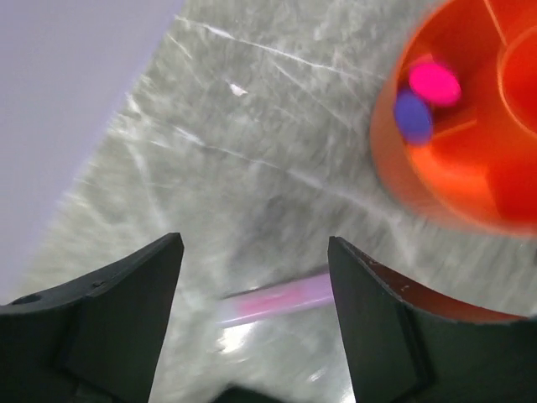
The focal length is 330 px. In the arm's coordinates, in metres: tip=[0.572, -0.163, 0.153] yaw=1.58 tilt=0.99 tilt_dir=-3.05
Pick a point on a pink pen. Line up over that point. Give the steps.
Pink pen: pixel (308, 293)
Where the gripper would land: (280, 241)
Gap right in the image ~ 0.023 m
Gap up in the image ~ -0.043 m
Image right, in the arm's axes = (cos(yaw), sin(yaw)) = (cos(1.58), sin(1.58)) = (-0.009, 1.000)
Image up, in the arm's axes = (-sin(yaw), cos(yaw)) = (-1.000, -0.009)
Move = gap right * image right + gap up * image up = 0.023 * (-0.009, 1.000) + (-0.043) * (-1.000, -0.009) = (0.043, 0.023) m
Target = tip + move = (0.572, -0.163) + (0.043, 0.023) = (0.615, -0.140) m
Distance to move = sqrt(0.043**2 + 0.023**2) = 0.049 m
Lined up already (within 0.02 m)? 0.049 >= 0.02, so no
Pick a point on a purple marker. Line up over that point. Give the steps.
Purple marker: pixel (413, 115)
Where the gripper would land: (280, 241)
Gap right in the image ~ 0.074 m
Gap up in the image ~ 0.061 m
Image right, in the arm's axes = (cos(yaw), sin(yaw)) = (cos(1.58), sin(1.58)) = (-0.009, 1.000)
Image up, in the arm's axes = (-sin(yaw), cos(yaw)) = (-1.000, -0.009)
Move = gap right * image right + gap up * image up = 0.074 * (-0.009, 1.000) + 0.061 * (-1.000, -0.009) = (-0.062, 0.073) m
Target = tip + move = (0.572, -0.163) + (-0.062, 0.073) = (0.510, -0.090) m
Distance to move = sqrt((-0.062)**2 + 0.073**2) = 0.096 m
Lined up already (within 0.02 m)? 0.096 >= 0.02, so no
